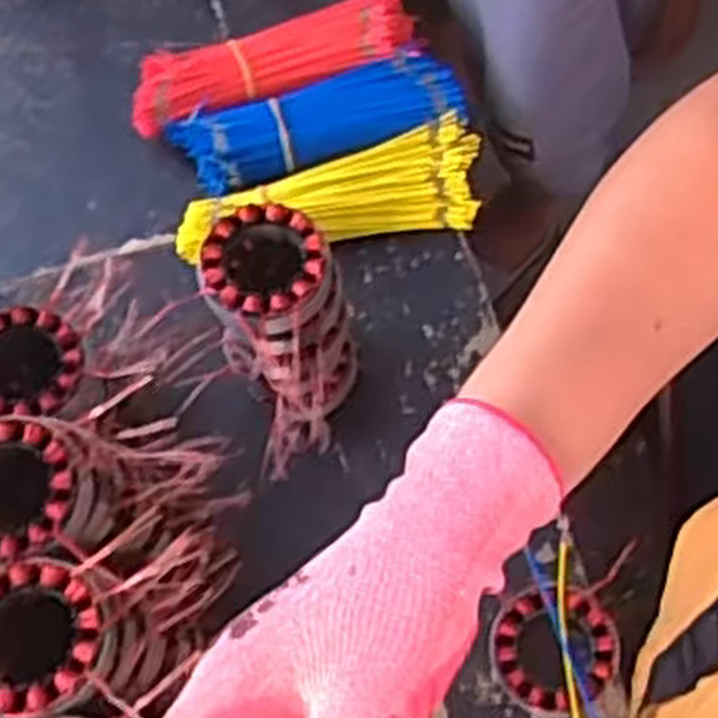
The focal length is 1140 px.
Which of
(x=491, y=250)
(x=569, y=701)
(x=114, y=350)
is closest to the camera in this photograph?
(x=569, y=701)

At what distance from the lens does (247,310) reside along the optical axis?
2.449 ft

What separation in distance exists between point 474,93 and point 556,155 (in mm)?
189

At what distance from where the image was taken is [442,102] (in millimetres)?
947

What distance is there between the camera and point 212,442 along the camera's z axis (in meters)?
0.848

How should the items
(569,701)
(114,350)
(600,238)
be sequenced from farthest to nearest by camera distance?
(114,350) > (569,701) > (600,238)

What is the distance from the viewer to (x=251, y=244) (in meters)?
0.792

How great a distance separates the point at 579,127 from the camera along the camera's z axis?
101.3cm

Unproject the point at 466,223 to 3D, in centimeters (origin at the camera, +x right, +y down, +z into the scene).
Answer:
(8.9, -11.2, 93.8)

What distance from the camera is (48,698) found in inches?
25.18

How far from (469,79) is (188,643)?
0.659 meters

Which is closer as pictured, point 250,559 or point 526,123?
point 250,559

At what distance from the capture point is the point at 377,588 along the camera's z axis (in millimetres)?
321

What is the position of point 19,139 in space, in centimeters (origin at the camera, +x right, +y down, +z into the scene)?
(-29.9, -19.4, 101.2)

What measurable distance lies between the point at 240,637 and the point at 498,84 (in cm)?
73.3

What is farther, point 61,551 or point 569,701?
point 569,701

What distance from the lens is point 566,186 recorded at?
3.647 ft

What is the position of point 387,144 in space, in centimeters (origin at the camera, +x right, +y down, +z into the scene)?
(2.4, -17.8, 94.0)

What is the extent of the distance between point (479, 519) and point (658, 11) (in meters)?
1.319

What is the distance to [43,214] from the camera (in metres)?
0.984

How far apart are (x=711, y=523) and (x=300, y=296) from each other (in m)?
0.319

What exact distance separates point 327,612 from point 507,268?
1.126 m

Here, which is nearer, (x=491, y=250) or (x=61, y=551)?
(x=61, y=551)
